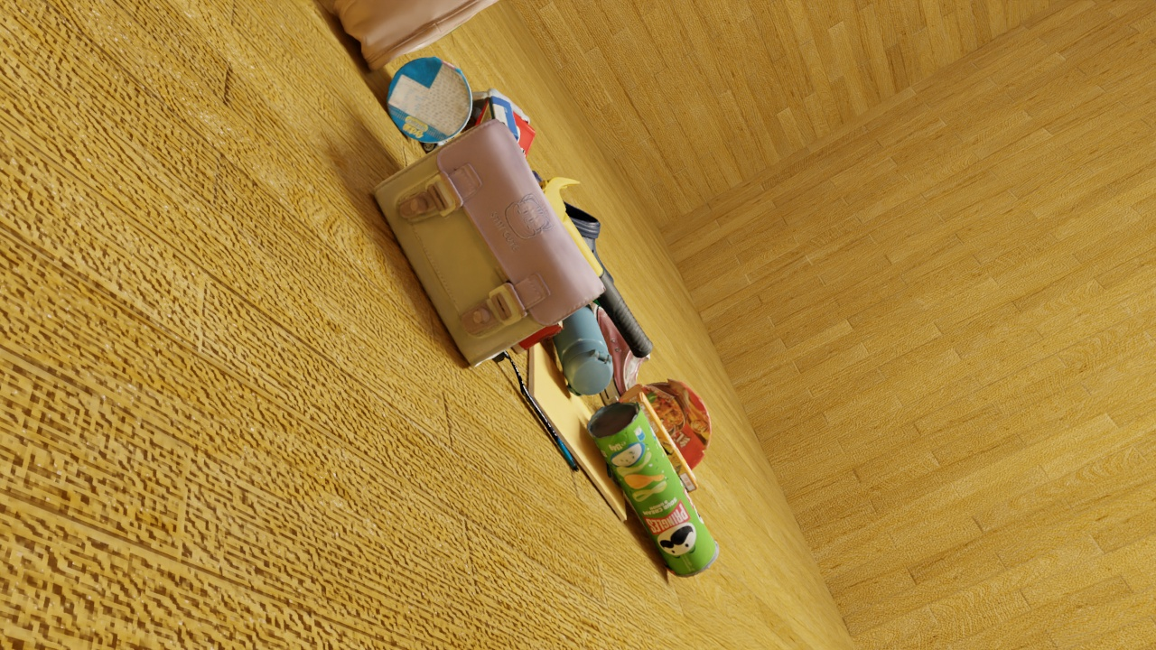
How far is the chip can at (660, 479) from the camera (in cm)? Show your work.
Edge pixels: (607, 405), (699, 573)
Real size across the line of sight: about 23.5 cm
Size in pixels = sqrt((699 - 607)^2 + (573 - 405)^2) = 192 px
Focal length: about 830 px
Depth = focal length * real size / size in pixels = 830 * 23.5 / 192 = 101.6 cm
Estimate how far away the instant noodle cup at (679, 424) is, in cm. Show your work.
Edge pixels: (632, 387), (704, 457)
Real size across the line of sight: about 14.0 cm
Size in pixels = sqrt((704 - 632)^2 + (457 - 387)^2) = 100 px
Depth = focal length * real size / size in pixels = 830 * 14.0 / 100 = 116.2 cm
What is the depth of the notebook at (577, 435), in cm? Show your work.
Edge pixels: (527, 355), (626, 506)
Real size across the line of sight: about 21.9 cm
Size in pixels = sqrt((626 - 527)^2 + (506 - 355)^2) = 181 px
Depth = focal length * real size / size in pixels = 830 * 21.9 / 181 = 100.4 cm
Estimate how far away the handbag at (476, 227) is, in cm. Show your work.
Edge pixels: (435, 150), (542, 330)
Real size across the line of sight: about 20.0 cm
Size in pixels = sqrt((542 - 435)^2 + (330 - 150)^2) = 209 px
Depth = focal length * real size / size in pixels = 830 * 20.0 / 209 = 79.4 cm
